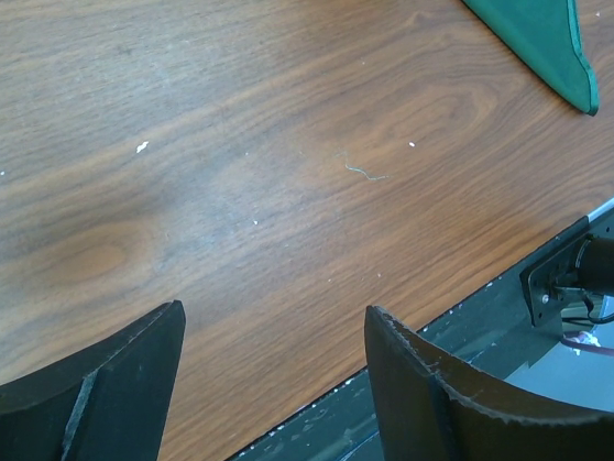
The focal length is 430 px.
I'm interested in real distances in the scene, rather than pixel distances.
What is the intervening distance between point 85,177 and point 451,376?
23.0 cm

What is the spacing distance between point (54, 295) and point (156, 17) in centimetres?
17.3

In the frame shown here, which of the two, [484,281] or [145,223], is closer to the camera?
[145,223]

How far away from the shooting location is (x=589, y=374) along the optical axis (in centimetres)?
54.9

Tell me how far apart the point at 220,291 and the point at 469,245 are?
24.7 centimetres

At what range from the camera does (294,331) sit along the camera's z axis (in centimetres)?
32.7

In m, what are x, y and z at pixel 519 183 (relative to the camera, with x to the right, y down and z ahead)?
(0.215, -0.048, 0.438)

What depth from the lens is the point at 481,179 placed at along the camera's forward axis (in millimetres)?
409

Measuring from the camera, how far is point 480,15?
0.38 metres

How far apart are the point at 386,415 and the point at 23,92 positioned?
0.779 feet

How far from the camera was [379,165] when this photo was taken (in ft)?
1.14

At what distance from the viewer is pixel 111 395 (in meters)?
0.09

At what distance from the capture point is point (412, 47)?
34.7 cm

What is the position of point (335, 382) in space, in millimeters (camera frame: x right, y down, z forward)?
(23, 126, 353)

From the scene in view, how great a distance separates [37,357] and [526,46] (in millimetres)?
466

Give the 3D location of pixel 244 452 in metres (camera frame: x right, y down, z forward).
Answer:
(-0.047, 0.167, 0.316)

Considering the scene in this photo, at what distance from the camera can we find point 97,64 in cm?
23.9

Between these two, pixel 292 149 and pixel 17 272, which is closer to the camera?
pixel 17 272

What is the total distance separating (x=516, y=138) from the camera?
0.43 meters

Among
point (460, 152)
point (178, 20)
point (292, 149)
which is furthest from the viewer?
point (460, 152)

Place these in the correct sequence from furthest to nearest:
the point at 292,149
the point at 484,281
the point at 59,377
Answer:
the point at 484,281, the point at 292,149, the point at 59,377

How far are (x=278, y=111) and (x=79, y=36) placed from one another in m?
0.13

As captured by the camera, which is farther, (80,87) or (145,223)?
(145,223)
